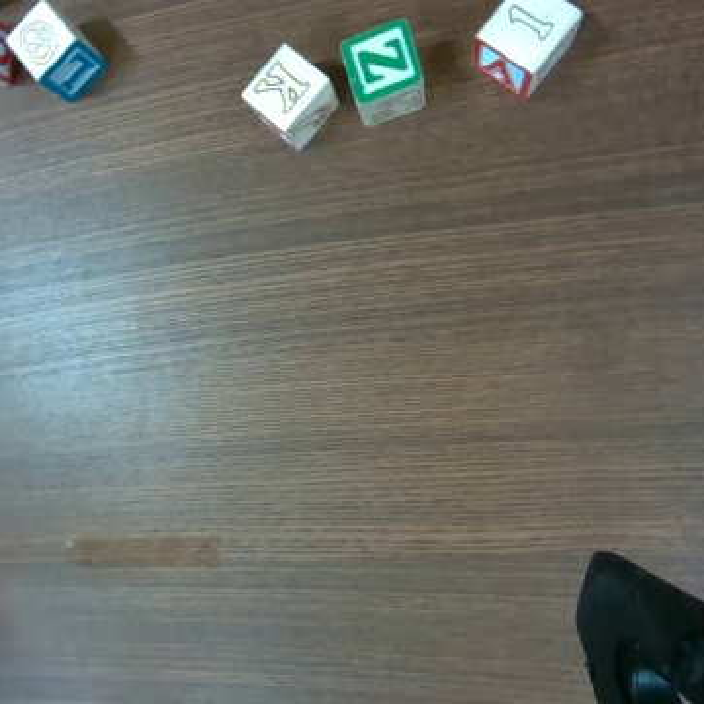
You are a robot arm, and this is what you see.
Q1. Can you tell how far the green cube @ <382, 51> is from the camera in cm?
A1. 27 cm

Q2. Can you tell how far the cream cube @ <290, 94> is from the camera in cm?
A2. 28 cm

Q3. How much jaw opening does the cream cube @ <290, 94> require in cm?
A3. 4 cm

